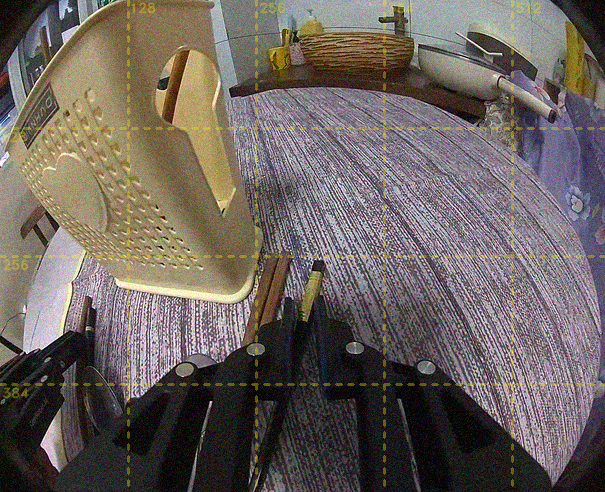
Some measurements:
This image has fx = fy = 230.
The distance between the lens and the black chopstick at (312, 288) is 132mm.
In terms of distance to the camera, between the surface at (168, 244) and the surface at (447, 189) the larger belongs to the surface at (447, 189).
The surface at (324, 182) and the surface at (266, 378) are 173mm apart.
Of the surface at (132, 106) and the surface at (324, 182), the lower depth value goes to the surface at (132, 106).
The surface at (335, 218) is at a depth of 173mm.
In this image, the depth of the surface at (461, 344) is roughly 102mm.
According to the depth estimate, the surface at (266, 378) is 65mm from the camera.
